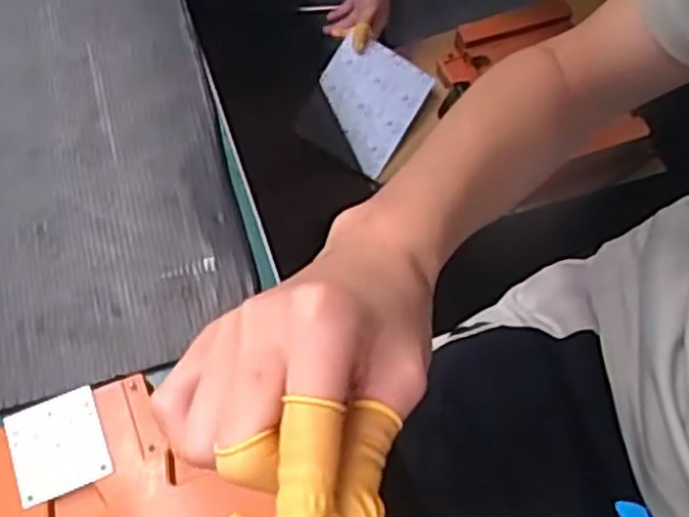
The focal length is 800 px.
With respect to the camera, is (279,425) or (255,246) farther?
(255,246)

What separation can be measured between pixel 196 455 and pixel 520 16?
960 mm

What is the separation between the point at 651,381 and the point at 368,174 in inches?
24.15

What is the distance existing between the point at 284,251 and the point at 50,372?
0.657 meters

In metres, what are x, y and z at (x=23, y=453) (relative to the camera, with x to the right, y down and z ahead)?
(-0.157, 0.095, 0.395)

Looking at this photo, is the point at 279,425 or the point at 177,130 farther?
the point at 177,130

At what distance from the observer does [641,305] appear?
558mm

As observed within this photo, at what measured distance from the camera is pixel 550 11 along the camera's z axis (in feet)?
3.583

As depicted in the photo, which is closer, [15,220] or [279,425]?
[279,425]

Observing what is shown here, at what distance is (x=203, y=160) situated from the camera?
0.491 m

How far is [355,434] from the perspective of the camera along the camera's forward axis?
0.269 m

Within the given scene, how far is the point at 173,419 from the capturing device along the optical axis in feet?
0.906

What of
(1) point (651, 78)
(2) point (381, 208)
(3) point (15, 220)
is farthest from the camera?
(3) point (15, 220)

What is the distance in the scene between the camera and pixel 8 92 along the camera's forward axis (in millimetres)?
539

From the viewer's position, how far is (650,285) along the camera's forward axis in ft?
1.829

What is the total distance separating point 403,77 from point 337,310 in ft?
2.957

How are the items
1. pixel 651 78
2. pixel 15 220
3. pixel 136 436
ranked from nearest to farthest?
pixel 136 436 < pixel 651 78 < pixel 15 220

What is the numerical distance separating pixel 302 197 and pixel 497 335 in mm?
615

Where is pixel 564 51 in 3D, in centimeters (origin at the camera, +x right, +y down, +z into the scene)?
(12.8, -12.0, 45.7)

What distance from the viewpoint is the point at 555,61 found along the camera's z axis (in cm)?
45.4

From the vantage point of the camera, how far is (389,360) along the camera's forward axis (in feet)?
0.936

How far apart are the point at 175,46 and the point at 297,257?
0.584 m

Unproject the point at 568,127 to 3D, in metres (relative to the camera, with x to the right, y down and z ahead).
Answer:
(0.130, -0.076, 0.459)
